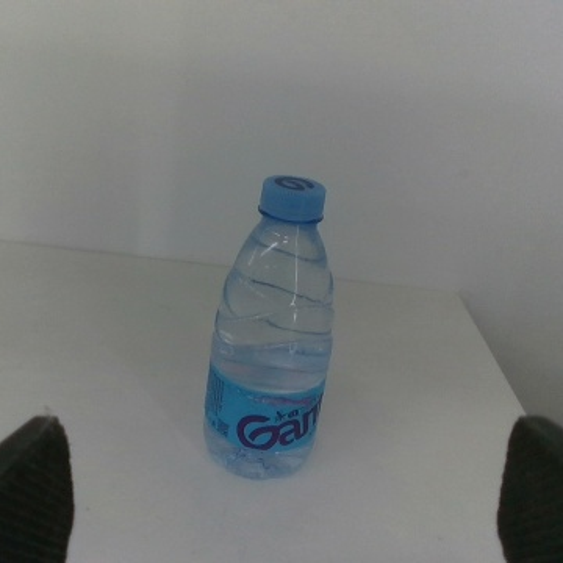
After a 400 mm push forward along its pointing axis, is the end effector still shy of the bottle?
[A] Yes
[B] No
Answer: [B]
